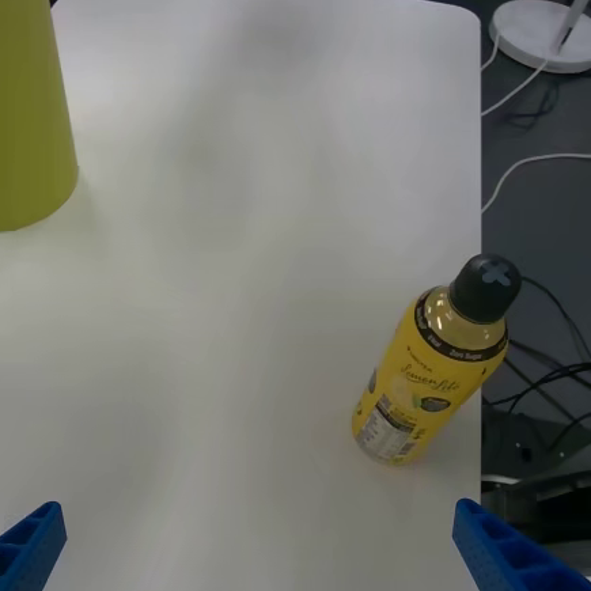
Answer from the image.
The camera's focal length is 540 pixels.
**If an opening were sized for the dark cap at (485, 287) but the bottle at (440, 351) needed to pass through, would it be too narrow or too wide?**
too narrow

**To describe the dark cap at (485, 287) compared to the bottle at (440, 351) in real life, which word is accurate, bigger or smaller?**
smaller

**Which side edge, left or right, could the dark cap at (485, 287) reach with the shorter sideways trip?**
right

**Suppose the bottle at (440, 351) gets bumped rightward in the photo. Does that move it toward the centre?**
no

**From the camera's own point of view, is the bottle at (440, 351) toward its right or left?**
right

